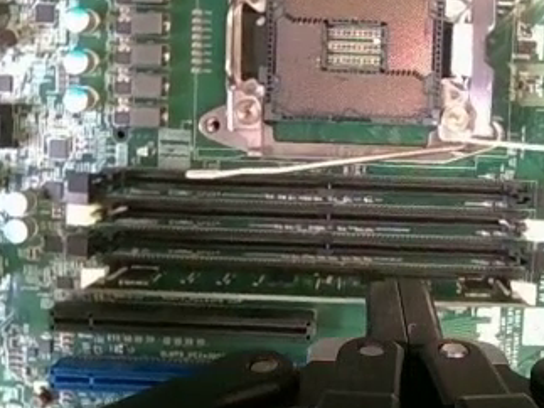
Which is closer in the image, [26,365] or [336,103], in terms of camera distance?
[336,103]

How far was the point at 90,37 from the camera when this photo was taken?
0.229m

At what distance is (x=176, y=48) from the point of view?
22.6cm

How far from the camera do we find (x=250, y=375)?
0.110m

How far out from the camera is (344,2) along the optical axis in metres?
0.216

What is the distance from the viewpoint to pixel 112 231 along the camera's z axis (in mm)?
231

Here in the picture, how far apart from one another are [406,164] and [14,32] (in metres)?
0.141

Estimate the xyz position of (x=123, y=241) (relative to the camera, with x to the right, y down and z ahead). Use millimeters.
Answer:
(-49, 12, 233)

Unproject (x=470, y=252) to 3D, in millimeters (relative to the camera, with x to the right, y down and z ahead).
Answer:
(67, 16, 221)

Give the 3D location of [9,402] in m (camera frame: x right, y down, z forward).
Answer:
(-0.093, 0.070, 0.254)

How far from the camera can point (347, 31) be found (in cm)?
21.7

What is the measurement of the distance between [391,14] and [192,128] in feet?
0.255

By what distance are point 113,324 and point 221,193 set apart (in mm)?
57

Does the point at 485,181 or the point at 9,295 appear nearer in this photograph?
the point at 485,181

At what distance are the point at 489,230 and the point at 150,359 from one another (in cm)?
12.7

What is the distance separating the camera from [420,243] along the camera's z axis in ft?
0.733

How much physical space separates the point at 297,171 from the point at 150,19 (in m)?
0.070

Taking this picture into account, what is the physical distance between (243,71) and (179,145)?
0.034m

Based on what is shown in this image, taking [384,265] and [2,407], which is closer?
[384,265]

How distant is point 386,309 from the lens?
0.471 ft

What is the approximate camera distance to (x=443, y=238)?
22.3cm
